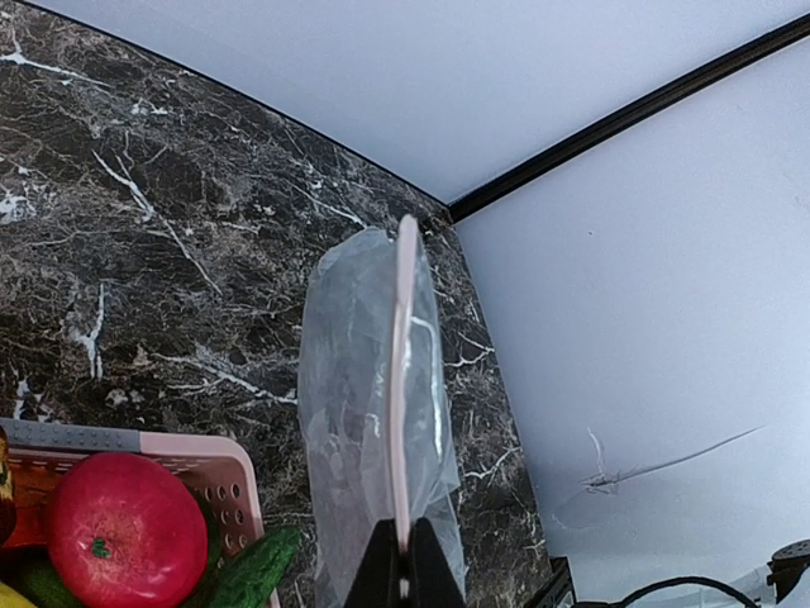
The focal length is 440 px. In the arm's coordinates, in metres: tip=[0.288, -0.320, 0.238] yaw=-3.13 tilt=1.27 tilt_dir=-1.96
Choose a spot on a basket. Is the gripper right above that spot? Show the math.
Basket: pixel (211, 465)
Spot straight below the gripper: (198, 543)
Error right in the picture ≈ 0.026 m
Error up in the picture ≈ 0.050 m
Picture right, in the arm's axes = (cos(yaw), sin(yaw)) = (cos(-3.13), sin(-3.13)) = (-1.000, -0.012)
Picture up, in the arm's axes = (-sin(yaw), cos(yaw)) = (0.012, -1.000)
Move = error right × picture right + error up × picture up = 0.026 × (-1.000, -0.012) + 0.050 × (0.012, -1.000) = (-0.025, -0.050) m
New position = tip + move = (0.288, -0.320) + (-0.025, -0.050) = (0.263, -0.370) m
Length of the move = √((-0.025)² + (-0.050)²) = 0.056 m
Lined up (within 0.02 m)? 0.056 ≥ 0.02, so no
